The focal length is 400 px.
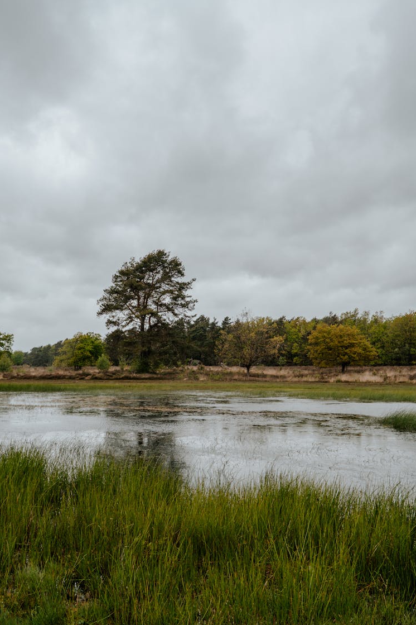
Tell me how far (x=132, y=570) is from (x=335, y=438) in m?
9.84

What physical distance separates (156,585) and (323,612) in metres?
1.30

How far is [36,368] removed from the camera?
49.3 meters

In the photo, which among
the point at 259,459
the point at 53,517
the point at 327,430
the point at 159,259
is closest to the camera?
the point at 53,517

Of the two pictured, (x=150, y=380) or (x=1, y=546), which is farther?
(x=150, y=380)

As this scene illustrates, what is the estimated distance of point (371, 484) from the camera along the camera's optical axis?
22.3 feet

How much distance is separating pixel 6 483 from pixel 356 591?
4.31 metres

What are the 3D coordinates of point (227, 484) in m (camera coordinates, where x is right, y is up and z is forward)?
(0.28, -2.40, 5.58)

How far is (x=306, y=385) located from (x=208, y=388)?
9.94 m

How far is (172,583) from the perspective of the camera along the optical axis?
3281 millimetres

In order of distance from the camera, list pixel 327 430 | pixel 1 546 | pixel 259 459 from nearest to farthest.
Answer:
pixel 1 546 < pixel 259 459 < pixel 327 430

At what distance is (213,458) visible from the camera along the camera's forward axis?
359 inches

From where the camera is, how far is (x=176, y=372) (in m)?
48.5

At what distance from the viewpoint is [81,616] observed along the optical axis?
9.57ft

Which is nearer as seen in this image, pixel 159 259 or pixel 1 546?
pixel 1 546

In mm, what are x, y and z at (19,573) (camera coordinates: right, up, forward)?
(-1564, -2168, 3322)

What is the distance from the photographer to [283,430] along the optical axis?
13.2 m

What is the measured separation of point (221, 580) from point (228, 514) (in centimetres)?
136

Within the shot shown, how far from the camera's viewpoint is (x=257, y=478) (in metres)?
7.15

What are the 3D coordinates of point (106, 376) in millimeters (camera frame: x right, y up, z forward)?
(-11476, -7215, 45086)

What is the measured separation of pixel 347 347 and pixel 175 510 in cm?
5939

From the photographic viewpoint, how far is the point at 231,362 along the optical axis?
50.4 m

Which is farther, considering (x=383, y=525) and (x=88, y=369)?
(x=88, y=369)
